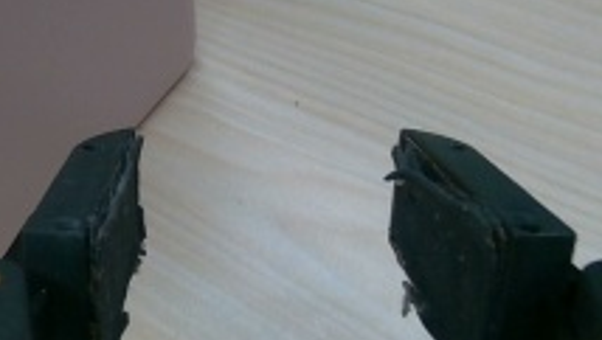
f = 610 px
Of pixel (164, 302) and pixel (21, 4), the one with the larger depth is pixel (164, 302).
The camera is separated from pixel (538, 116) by 24.9 cm.
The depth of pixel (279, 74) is 25.3 cm.
